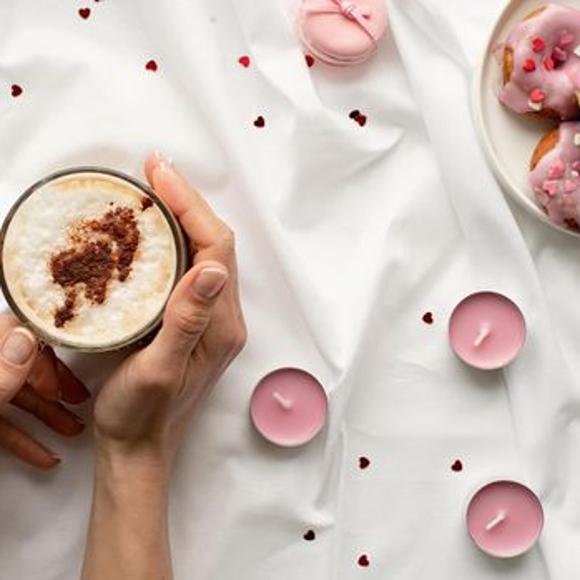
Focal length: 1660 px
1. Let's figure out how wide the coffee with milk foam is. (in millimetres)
78 millimetres.
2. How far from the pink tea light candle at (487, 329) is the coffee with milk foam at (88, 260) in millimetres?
211 millimetres.
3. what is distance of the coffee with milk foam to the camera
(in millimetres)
721 millimetres.
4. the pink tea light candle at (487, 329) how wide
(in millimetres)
38 millimetres.
